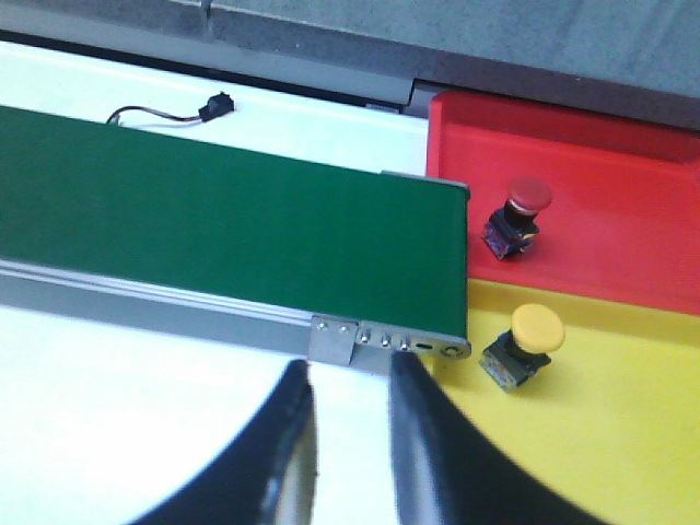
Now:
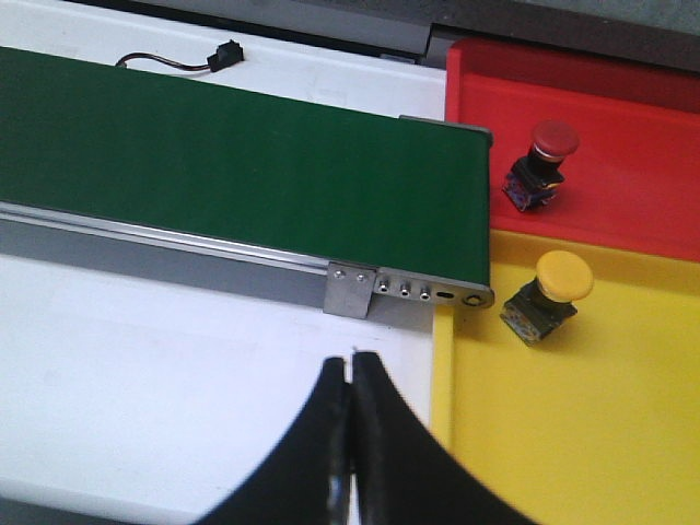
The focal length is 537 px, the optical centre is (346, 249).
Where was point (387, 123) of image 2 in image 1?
[370, 178]
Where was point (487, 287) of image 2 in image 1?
[464, 339]
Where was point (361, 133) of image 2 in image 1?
[345, 188]
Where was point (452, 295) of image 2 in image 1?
[430, 347]
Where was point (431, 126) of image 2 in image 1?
[411, 181]
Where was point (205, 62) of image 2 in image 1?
[196, 113]
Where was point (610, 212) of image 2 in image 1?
[586, 260]
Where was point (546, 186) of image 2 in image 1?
[522, 237]
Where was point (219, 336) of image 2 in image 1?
[205, 385]
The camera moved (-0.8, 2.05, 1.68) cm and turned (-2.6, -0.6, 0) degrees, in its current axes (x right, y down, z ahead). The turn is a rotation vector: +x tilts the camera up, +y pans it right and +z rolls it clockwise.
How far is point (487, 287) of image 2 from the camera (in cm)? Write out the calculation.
Match in image 1: (464, 339)
Lens distortion: small
With the camera's turn undone = (464, 339) rotated by (2.6, 0.6, 0) degrees = (469, 314)
Parallax in y = 314 − 287 = 27 px
Pixels from centre = 314 − 249 = 65 px
Depth = (focal length × move down − pixels from centre × move ahead) / parallax = (537 × 2.05 − 65 × 1.68) / 27 = (1100.85 − 109.2) / 27 = 991.65 / 27 = 36.7 cm
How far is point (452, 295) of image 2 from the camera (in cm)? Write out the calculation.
Match in image 1: (430, 347)
Lens distortion: small
With the camera's turn undone = (430, 347) rotated by (2.6, 0.6, 0) degrees = (435, 322)
Parallax in y = 322 − 295 = 27 px
Pixels from centre = 322 − 249 = 73 px
Depth = (focal length × move down − pixels from centre × move ahead) / parallax = (537 × 2.05 − 73 × 1.68) / 27 = (1100.85 − 122.64) / 27 = 978.21 / 27 = 36.2 cm
